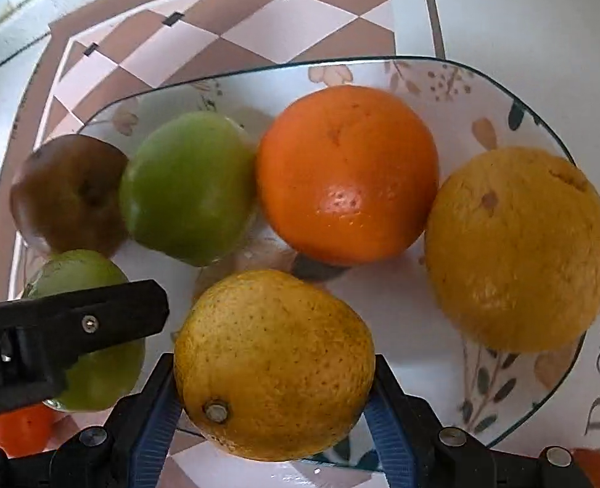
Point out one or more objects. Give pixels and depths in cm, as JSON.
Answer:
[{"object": "green apple", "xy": [188, 184], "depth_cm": 12.5}, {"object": "brown pear", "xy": [68, 194], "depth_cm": 13.6}, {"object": "floral plate", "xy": [515, 401], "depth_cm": 10.9}, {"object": "yellow orange", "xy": [521, 249], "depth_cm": 7.9}, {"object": "yellow lemon", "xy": [274, 364], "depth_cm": 8.4}]

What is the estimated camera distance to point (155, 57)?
8.53 inches

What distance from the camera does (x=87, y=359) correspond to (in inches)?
4.21

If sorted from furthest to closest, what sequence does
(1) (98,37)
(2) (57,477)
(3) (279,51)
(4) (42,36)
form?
(4) (42,36) → (1) (98,37) → (3) (279,51) → (2) (57,477)

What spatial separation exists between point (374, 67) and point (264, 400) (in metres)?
0.130

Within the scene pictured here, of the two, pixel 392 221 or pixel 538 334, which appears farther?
pixel 392 221

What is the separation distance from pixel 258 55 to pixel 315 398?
0.178 m

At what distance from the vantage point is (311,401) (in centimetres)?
8.4

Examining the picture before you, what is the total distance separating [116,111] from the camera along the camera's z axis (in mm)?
184

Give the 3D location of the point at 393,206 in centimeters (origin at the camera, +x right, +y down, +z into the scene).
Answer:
(2.7, -1.1, 10.9)

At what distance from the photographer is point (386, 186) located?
4.23 inches

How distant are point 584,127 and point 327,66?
0.411 feet

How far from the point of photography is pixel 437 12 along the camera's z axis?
0.166 m

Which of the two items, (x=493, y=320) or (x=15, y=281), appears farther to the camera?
(x=15, y=281)

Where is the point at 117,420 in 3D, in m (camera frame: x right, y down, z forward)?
(-0.043, 0.041, 0.075)

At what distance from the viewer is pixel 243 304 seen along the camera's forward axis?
9.2cm

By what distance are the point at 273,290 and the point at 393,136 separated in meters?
0.057

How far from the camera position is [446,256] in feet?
0.310
